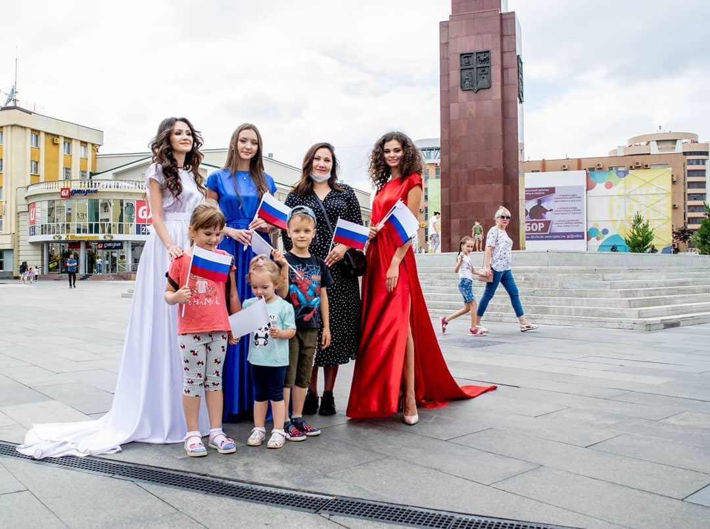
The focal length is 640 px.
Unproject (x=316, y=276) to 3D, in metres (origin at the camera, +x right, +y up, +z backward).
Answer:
(-0.25, -0.08, -4.16)

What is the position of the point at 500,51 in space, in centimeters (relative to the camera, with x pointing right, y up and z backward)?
(478, 699, -2084)

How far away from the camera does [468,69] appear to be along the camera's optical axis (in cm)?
2114

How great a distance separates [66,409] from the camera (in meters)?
4.73

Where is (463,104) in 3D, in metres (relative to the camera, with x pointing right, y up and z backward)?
(3.61, 5.29, -21.05)

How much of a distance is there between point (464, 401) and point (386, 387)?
957 mm

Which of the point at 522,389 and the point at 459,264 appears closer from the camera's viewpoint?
the point at 522,389

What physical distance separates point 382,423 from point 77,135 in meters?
56.6

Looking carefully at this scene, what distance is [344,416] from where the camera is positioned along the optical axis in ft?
15.0

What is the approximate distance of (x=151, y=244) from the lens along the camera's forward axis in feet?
13.5

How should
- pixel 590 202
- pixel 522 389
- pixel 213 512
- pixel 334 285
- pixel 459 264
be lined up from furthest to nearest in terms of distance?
pixel 590 202 > pixel 459 264 > pixel 522 389 > pixel 334 285 > pixel 213 512

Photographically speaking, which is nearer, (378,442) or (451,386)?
(378,442)

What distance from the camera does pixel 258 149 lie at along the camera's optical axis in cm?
445

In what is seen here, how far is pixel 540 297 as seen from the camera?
12438 mm

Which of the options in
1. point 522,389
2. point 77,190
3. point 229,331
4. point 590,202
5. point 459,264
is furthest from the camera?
point 590,202

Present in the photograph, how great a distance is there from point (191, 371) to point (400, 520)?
1.62 metres

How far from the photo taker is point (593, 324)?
10844mm

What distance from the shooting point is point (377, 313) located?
4531 mm

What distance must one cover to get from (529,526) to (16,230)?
55.8 metres

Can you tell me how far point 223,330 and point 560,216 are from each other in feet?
225

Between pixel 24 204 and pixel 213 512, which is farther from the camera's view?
pixel 24 204

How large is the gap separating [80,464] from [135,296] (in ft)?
3.47

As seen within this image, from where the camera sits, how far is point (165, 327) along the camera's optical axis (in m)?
4.05
